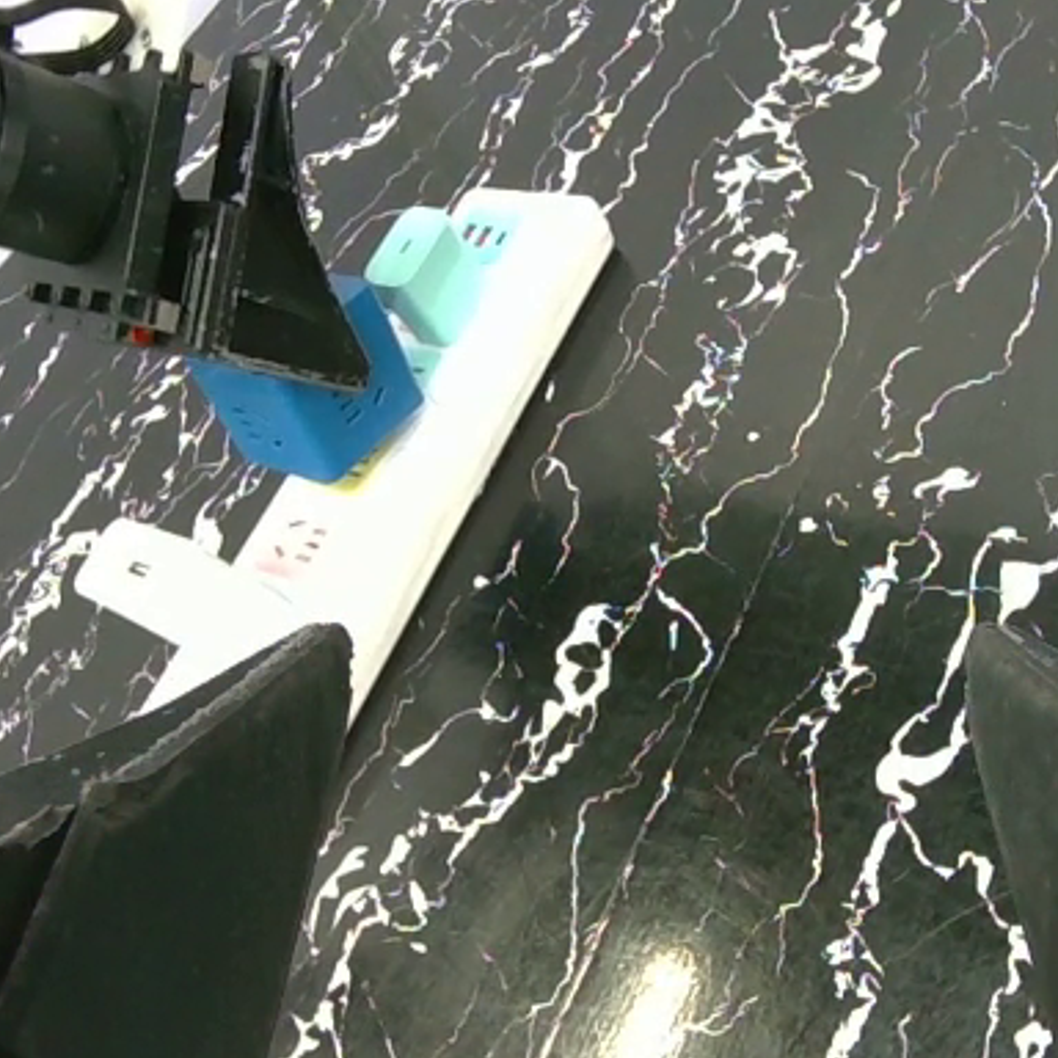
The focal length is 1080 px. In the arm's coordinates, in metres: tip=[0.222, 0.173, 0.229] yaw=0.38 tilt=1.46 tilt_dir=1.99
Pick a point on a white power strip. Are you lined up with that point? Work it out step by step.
White power strip: pixel (345, 555)
Spot straight below the gripper: (910, 957)
Offset right in the picture: about -0.198 m
Offset up in the picture: about 0.161 m
Picture right, in the arm's axes = (cos(yaw), sin(yaw)) = (cos(0.38), sin(0.38)) = (0.929, 0.371)
Picture up, in the arm's axes = (-sin(yaw), cos(yaw)) = (-0.371, 0.929)
Move = offset right * picture right + offset up * picture up = -0.198 * (0.929, 0.371) + 0.161 * (-0.371, 0.929) = (-0.244, 0.076) m
Goal = tip + move = (0.222, 0.173) + (-0.244, 0.076) = (-0.022, 0.249) m
Length of the move = sqrt((-0.244)^2 + 0.076^2) = 0.256 m
Lined up (within 0.02 m)? 0.256 >= 0.02, so no
